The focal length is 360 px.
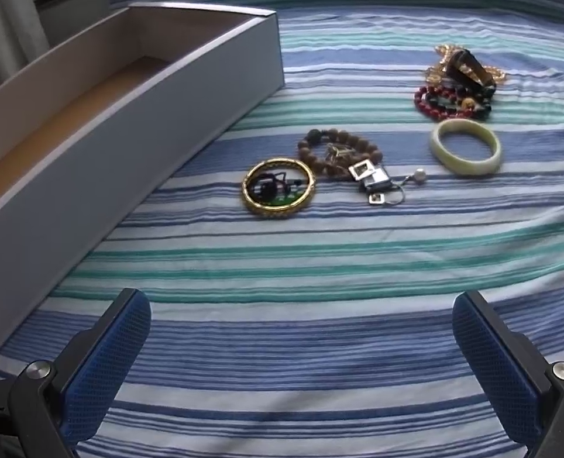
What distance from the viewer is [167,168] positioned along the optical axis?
336 mm

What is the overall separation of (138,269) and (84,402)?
0.22m

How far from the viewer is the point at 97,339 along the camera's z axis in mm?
83

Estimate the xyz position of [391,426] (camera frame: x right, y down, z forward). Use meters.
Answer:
(0.065, 0.122, 0.191)

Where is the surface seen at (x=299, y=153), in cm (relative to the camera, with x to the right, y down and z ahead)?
(1.7, -7.1, 33.8)

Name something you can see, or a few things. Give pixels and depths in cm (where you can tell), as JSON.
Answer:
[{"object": "pearl", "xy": [419, 174], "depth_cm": 30.3}, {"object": "brown bead bracelet", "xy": [338, 153]}, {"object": "pale green bangle", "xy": [464, 149]}, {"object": "long white box", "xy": [79, 153], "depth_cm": 24.9}, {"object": "gold bangle", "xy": [278, 187]}]

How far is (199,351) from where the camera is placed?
0.24m

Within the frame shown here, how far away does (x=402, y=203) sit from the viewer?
294 millimetres

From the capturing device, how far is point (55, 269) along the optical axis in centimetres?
27.3

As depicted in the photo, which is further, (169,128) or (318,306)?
(169,128)

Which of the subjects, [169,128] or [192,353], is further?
[169,128]

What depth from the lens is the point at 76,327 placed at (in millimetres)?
254

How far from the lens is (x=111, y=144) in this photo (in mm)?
271

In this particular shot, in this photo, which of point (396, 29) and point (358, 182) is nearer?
point (358, 182)

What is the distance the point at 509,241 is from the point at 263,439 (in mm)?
236

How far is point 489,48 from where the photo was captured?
0.45 meters

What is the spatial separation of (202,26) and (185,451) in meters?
0.46

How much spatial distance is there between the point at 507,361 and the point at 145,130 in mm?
307
